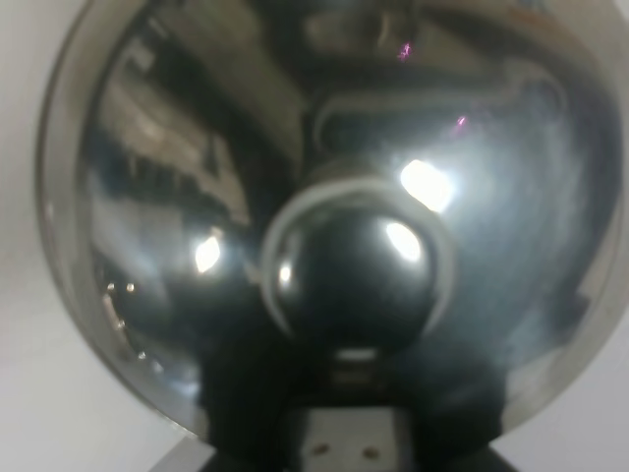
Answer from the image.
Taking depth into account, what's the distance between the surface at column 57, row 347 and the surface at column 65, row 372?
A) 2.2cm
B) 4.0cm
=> A
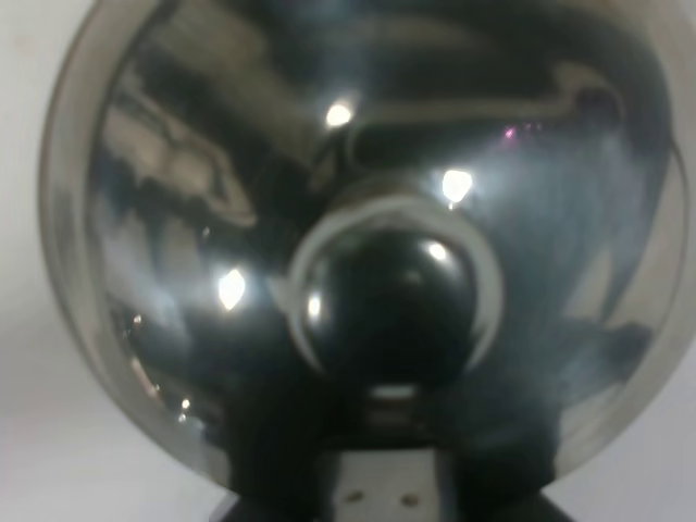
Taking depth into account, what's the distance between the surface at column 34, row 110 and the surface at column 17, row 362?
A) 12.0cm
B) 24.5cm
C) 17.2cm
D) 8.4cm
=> D
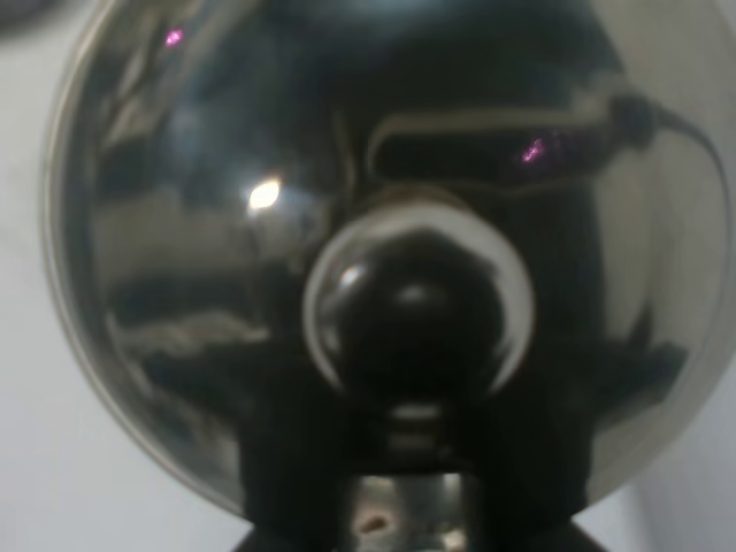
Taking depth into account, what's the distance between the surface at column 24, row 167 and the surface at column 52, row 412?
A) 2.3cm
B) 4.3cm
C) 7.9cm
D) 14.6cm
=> C
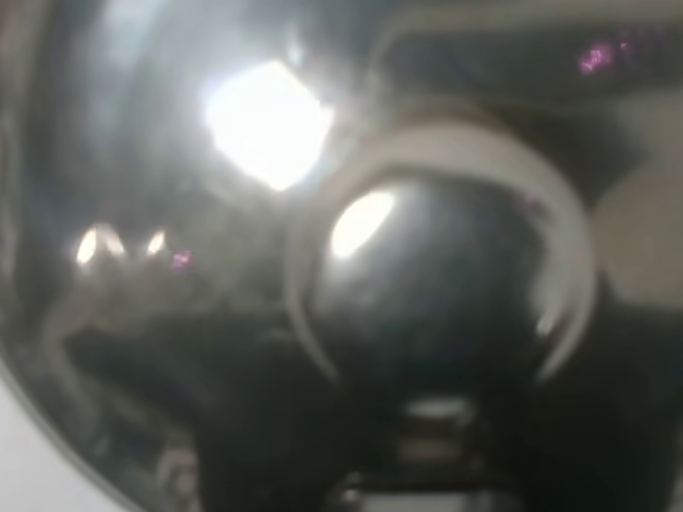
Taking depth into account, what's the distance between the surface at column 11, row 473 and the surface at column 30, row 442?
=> 0.8cm.
